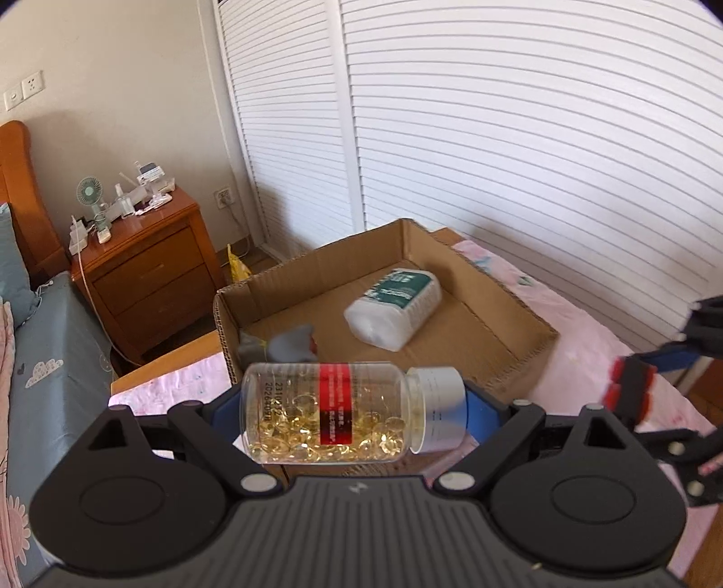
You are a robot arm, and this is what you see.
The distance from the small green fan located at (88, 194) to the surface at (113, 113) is 34.2 centimetres.
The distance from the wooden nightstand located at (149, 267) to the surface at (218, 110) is 72.6 centimetres.
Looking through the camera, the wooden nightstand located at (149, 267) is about 91.3 centimetres away.
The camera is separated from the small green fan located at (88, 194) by 81.9 centimetres.
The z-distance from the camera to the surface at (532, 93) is 36.8 centimetres.
